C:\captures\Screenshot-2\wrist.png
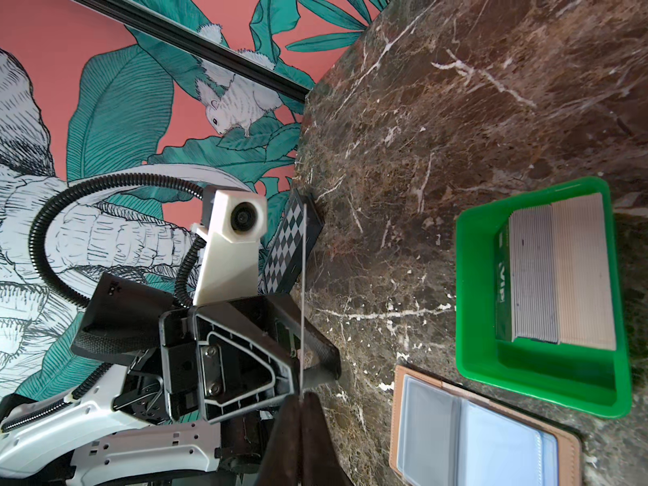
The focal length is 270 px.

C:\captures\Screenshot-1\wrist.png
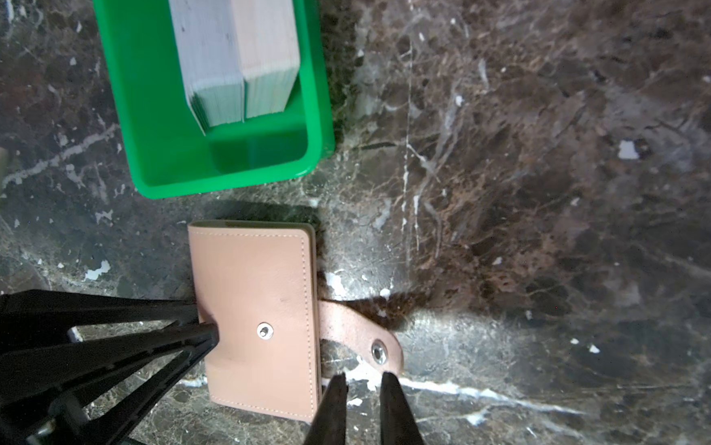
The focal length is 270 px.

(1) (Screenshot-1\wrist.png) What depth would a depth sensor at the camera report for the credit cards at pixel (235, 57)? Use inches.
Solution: Approximately 3.9 inches
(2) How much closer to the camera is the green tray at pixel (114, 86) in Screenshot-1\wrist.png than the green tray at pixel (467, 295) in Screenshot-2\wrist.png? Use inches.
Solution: 4.6 inches
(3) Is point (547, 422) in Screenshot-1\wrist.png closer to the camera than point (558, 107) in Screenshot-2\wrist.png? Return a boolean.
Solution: True
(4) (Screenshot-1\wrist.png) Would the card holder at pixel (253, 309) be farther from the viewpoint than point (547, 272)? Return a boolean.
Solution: True
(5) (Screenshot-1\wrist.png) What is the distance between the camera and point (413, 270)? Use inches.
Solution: Approximately 5.3 inches
